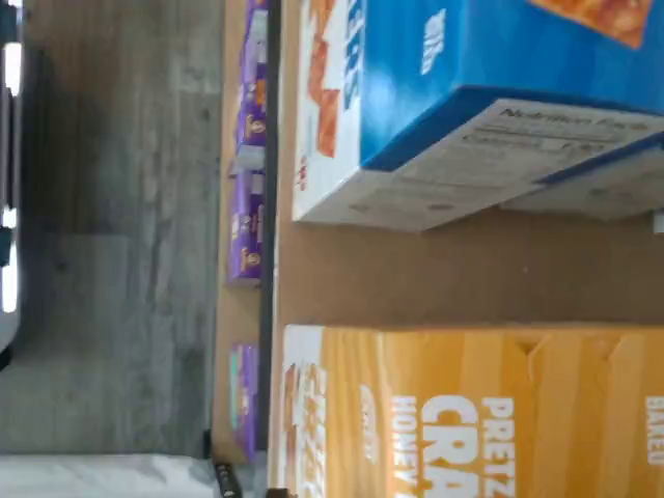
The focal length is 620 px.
Work out how far the spot at pixel <158, 264> is from the camera's viewpoint.
Answer: 1.01 metres
What's the z-distance of the spot at pixel <492, 253> from the camera?
Answer: 0.36 metres
Which is nearer to the camera, would you say: the spot at pixel <27, 433> or the spot at pixel <321, 352>?
Answer: The spot at pixel <321, 352>
Is the spot at pixel <95, 24> farther from the camera than the spot at pixel <392, 362>, or is it the other way around?
Answer: The spot at pixel <95, 24>
depth from camera for the spot at pixel <605, 59>
Answer: 0.13 metres
